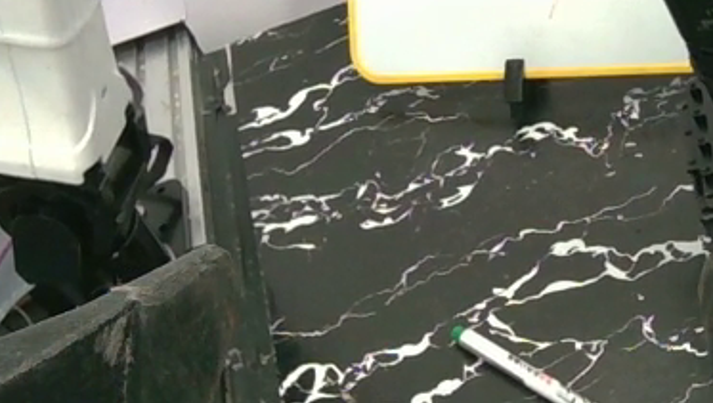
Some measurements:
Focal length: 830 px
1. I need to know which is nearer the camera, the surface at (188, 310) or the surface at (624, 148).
the surface at (188, 310)
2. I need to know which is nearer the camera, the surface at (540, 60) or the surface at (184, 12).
the surface at (540, 60)
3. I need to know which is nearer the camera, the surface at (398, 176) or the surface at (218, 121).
the surface at (398, 176)
